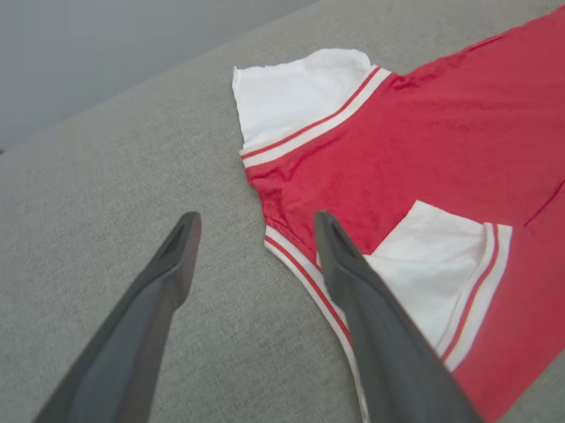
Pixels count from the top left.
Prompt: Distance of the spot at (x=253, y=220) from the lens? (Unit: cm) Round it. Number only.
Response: 23

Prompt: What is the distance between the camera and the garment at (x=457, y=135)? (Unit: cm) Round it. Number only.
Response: 25

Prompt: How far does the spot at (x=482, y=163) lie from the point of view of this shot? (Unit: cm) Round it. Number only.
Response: 24

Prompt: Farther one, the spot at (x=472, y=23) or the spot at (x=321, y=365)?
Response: spot at (x=472, y=23)

